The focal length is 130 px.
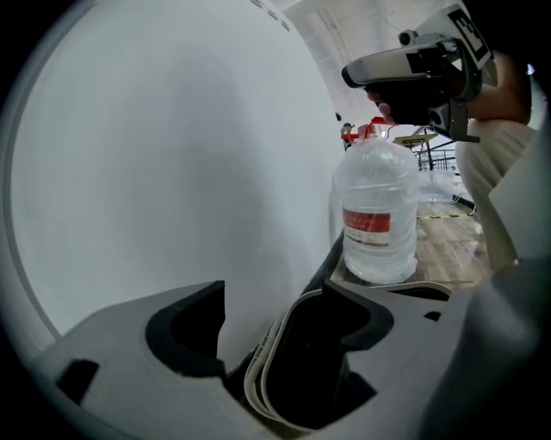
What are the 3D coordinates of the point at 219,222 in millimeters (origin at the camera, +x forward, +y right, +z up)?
(153, -69, -2)

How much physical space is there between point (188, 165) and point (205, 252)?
0.327 ft

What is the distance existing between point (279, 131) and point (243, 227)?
0.209 meters

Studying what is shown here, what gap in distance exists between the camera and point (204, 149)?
0.129 meters

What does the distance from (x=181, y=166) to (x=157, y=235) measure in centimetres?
7.3

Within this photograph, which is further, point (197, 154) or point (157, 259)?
point (197, 154)

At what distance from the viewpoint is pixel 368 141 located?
0.993 feet

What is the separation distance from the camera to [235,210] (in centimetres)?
17.2

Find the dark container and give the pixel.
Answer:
(314, 378)

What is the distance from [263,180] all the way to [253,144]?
0.200ft

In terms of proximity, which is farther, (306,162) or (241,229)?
(306,162)

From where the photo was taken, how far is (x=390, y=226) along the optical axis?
0.290 meters

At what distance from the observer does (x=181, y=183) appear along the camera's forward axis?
0.376 feet

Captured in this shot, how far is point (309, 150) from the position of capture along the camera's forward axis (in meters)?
0.348

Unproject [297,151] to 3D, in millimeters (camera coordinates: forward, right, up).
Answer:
(294, 55, 170)

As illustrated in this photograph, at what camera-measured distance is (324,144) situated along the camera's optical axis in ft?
1.487

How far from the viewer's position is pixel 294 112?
28.9 cm

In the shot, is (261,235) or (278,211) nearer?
(261,235)
